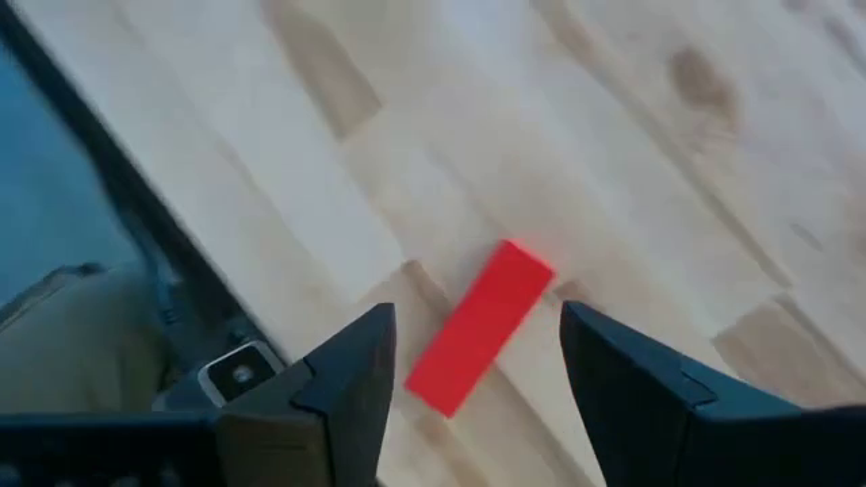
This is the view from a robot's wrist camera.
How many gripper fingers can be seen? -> Two gripper fingers can be seen.
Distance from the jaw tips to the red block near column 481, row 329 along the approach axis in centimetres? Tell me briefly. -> Around 8.8 centimeters to go.
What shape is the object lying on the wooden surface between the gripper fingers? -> It is a long rectangle.
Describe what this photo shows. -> A dark gripper is held open above a pale wooden surface, with a red block lying between its fingers. Past the edge of the surface, on the left, there is a bluish area and part of what looks like someone's clothing. A small device with a dark face and a light rim is near the edge.
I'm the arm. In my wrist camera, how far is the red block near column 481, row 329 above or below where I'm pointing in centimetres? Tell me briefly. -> 5.7 centimeters down.
